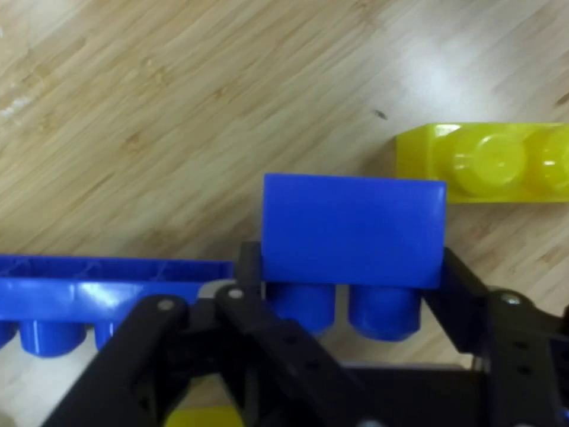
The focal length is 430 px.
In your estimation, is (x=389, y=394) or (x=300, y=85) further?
(x=300, y=85)

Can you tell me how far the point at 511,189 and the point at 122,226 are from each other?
16.3 centimetres

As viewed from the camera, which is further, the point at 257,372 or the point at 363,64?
the point at 363,64

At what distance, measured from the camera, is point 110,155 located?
19.7 centimetres

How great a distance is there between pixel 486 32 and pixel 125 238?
0.637ft

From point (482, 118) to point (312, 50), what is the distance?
0.287 ft

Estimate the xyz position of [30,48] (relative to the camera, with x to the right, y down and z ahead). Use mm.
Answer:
(-113, -73, 189)

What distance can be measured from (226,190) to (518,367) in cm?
14.2

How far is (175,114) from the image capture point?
0.198m

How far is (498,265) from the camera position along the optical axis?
0.717ft

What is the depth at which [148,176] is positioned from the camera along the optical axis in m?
0.199

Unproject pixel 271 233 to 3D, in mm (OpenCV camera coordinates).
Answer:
(-4, 7, 148)

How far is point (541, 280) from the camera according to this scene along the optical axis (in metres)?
0.221

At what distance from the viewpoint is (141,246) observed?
0.201 metres

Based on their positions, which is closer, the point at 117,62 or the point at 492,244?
the point at 117,62

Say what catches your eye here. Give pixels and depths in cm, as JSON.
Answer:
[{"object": "blue block", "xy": [352, 232], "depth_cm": 15.1}]

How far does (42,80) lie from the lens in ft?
0.627

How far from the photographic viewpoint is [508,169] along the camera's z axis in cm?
15.4
